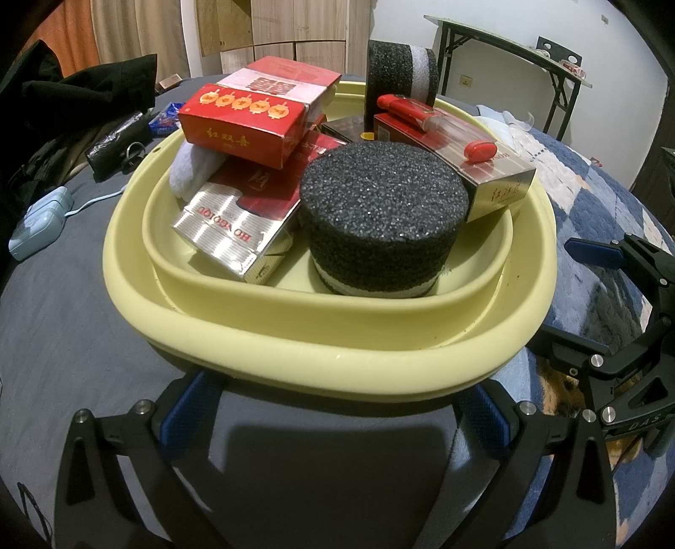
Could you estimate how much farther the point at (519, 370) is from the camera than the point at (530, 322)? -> 2.4 cm
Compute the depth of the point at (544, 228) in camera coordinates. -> 9.6 cm
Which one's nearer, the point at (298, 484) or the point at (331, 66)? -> the point at (298, 484)
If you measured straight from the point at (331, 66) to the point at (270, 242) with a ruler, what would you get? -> 177.3 cm
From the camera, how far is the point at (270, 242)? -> 10.8 cm
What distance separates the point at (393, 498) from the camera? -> 7.6 cm
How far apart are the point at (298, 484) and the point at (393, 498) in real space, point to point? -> 3.9 cm
